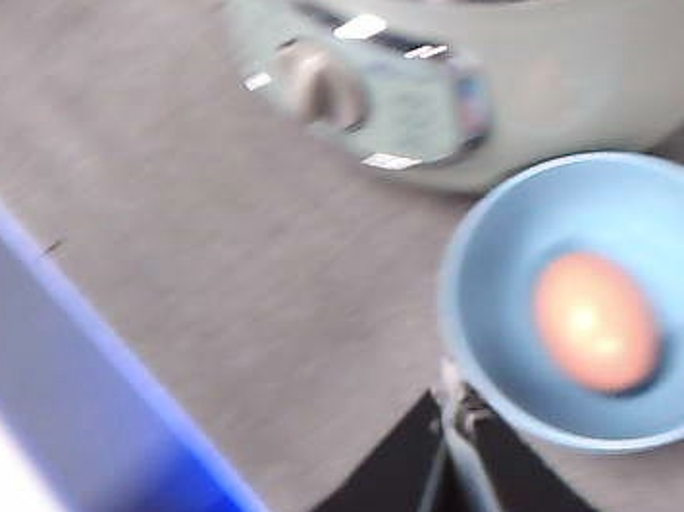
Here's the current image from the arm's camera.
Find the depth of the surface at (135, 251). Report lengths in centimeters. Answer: 42.0 cm.
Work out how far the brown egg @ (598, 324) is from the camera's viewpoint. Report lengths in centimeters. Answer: 32.5 cm.
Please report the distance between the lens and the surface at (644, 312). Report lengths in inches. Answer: 12.9 in.
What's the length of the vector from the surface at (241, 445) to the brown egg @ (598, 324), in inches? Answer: 6.0 in.
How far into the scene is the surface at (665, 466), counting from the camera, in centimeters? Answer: 33.1 cm.
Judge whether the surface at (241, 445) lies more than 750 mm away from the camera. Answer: No.
